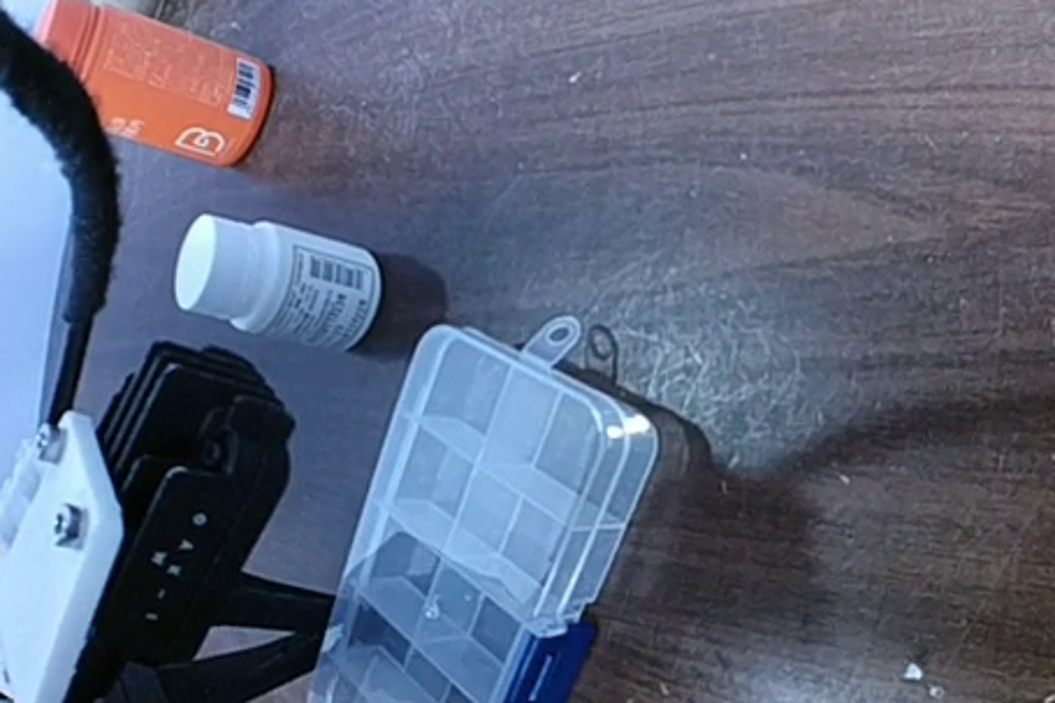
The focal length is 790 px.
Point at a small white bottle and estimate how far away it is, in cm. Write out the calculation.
Position in the image: (272, 279)
Opposite edges: (266, 331), (291, 230)
Apparent size = √((291 − 266)² + (331 − 230)²) = 104 px
Actual size ≈ 3.1 cm
Distance = focal length × actual size ÷ apparent size = 790 × 3.1 ÷ 104 = 23.5 cm
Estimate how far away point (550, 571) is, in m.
0.178
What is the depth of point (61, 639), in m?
0.113
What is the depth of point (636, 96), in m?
0.188
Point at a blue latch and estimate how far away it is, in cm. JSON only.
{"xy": [546, 673], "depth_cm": 17.2}
